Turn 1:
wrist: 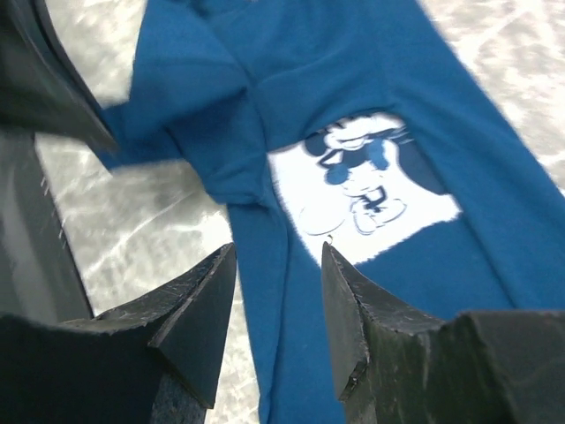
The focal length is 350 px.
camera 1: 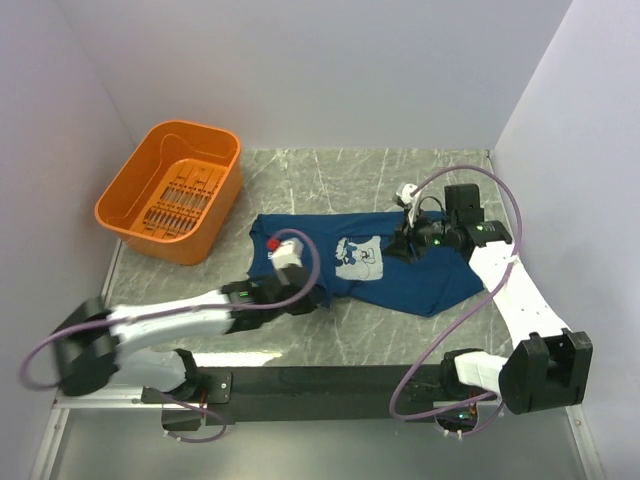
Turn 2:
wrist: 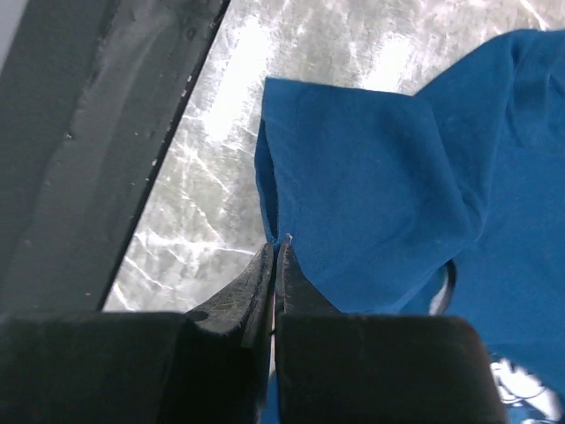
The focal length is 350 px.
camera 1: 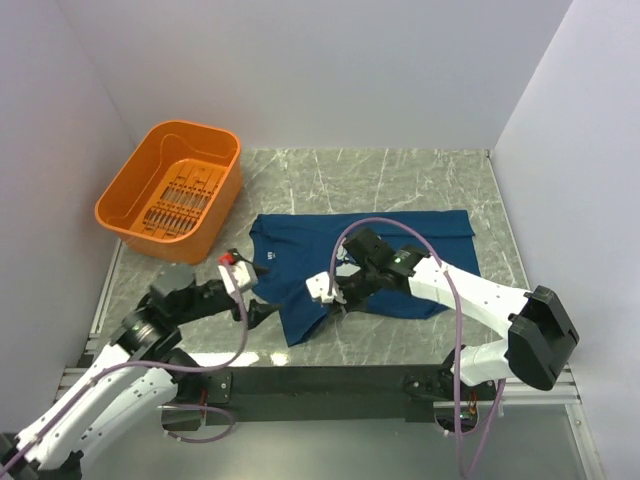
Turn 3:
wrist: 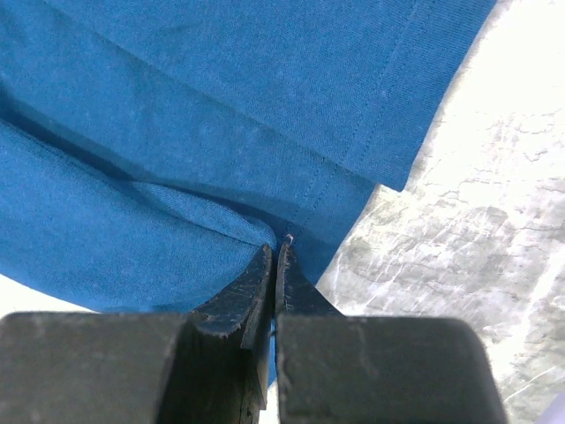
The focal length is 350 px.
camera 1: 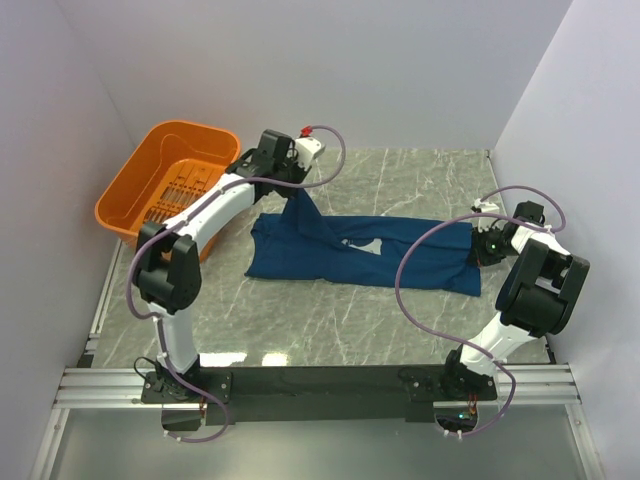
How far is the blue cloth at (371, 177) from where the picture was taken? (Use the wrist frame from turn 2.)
24.3 cm
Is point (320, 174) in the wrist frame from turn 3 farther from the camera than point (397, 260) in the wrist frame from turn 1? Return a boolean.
false
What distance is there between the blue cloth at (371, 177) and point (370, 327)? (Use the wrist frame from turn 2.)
21.8 cm
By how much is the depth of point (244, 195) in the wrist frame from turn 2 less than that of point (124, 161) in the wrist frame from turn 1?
8.1 cm
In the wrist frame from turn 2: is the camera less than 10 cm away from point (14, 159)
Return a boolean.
false
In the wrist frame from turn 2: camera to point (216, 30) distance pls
24.4 cm
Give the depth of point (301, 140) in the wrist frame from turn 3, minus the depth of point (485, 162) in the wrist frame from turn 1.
-15.9 cm
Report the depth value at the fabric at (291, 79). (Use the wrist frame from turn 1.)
34.0 cm
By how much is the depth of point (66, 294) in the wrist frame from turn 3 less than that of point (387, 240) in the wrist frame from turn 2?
4.7 cm
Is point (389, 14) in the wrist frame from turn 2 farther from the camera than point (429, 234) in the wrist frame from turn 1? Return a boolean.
false
